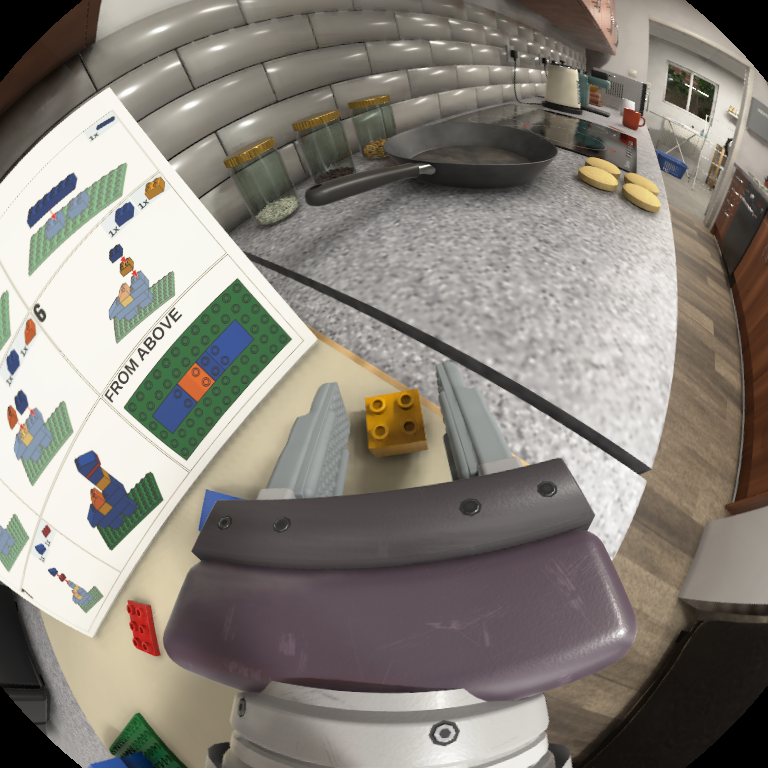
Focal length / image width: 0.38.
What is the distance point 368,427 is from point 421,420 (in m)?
0.03

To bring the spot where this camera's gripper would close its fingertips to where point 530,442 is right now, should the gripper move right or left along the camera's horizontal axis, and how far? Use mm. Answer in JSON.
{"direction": "right", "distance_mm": 90}

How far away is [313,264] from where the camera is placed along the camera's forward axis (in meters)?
0.30

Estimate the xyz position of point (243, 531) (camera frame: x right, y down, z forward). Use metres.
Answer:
(-0.034, 0.036, 0.060)

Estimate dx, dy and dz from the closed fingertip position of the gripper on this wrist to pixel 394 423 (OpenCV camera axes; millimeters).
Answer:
(2, 15, 8)

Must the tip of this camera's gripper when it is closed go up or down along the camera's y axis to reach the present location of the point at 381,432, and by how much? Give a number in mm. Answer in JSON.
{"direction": "down", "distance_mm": 20}

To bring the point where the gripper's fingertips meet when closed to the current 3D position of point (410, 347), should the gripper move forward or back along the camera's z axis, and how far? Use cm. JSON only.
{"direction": "forward", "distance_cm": 6.8}

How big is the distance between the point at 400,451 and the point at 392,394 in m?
0.03

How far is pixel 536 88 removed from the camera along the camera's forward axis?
815mm

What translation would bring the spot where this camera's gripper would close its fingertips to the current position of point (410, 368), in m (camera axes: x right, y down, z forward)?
(0.016, -0.018, 0.059)

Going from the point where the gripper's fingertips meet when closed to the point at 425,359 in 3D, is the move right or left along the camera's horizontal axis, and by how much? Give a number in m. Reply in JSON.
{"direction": "right", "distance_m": 0.027}

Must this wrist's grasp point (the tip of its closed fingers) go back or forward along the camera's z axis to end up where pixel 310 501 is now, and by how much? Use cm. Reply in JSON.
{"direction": "back", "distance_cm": 8.6}

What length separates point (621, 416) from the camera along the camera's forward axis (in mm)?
161

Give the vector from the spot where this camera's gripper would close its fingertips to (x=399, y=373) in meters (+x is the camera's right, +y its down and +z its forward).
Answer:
(0.008, -0.014, 0.059)

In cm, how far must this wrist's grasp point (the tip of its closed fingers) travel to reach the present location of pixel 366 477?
5.3

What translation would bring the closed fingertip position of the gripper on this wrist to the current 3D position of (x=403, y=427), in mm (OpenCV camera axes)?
(7, 17, 1)

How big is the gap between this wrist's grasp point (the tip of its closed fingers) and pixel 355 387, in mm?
52

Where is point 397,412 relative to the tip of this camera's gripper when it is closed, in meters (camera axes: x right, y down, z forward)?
(0.004, 0.010, 0.011)

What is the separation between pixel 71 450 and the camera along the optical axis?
120 millimetres

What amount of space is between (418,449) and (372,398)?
0.04 meters
